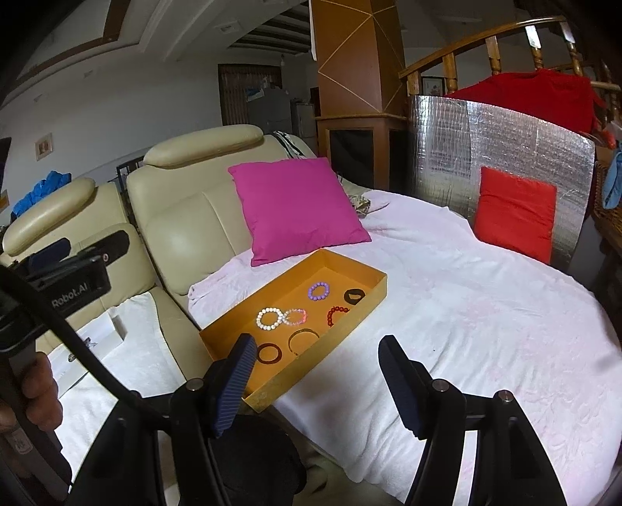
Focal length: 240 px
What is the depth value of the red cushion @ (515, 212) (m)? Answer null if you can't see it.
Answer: 0.719
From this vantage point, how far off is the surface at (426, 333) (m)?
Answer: 0.424
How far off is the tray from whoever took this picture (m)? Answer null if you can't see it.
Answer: 0.532
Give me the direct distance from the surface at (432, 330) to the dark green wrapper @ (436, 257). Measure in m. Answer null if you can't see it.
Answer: null
